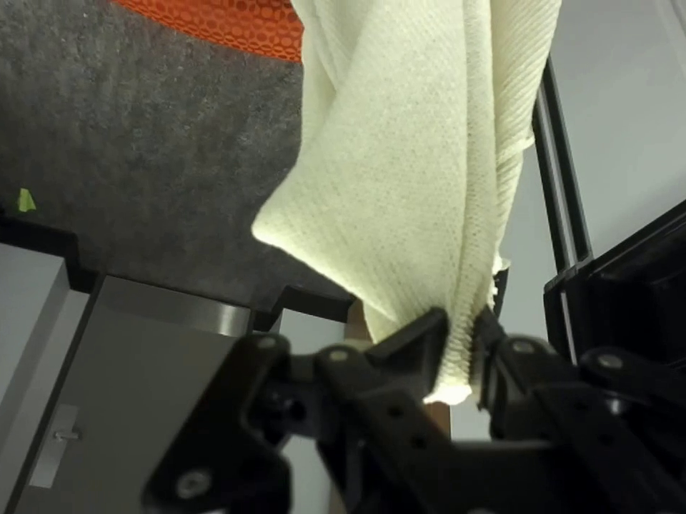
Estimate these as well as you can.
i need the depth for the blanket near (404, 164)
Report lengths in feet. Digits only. 0.6
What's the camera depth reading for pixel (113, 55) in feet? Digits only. 6.4
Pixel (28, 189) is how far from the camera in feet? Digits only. 9.0
